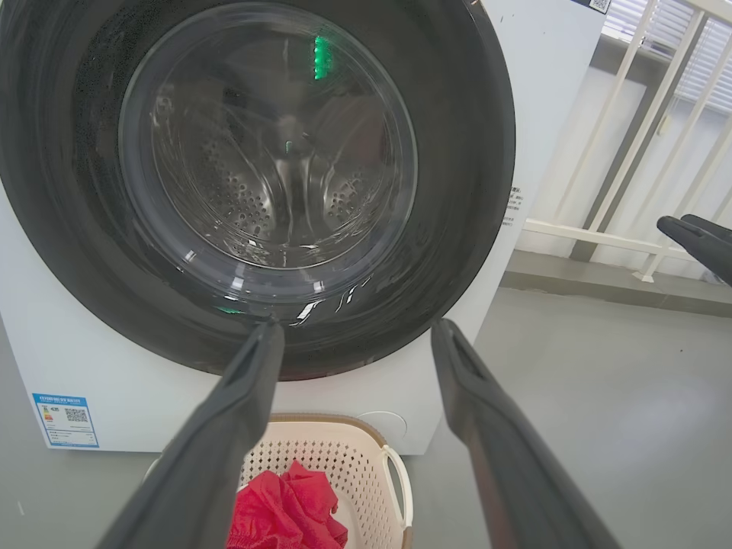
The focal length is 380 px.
- point-to-point distance the white railing near 651,152–the steel drum near 261,182 (inches): 62.3
- the white railing near 651,152 camera depth (inches): 53.8
- the steel drum near 261,182/the surface at 703,87 farther from lens: surface at 703,87
- the surface at 258,361 observed depth (inches): 3.4
- the surface at 25,124 distance to camera (inches): 11.5
- the surface at 119,55 camera depth (inches): 11.6
- the surface at 112,277 → the surface at 258,361 length (inches): 14.5
